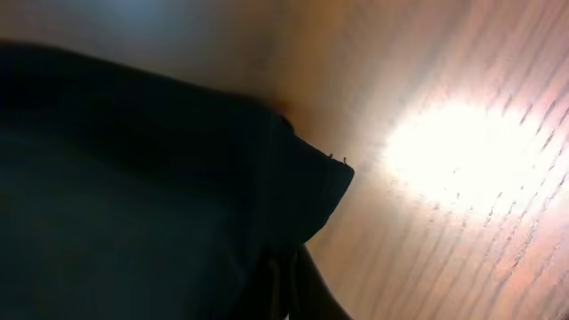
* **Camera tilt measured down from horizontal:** 64 deg
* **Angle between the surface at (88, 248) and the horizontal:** 5 deg
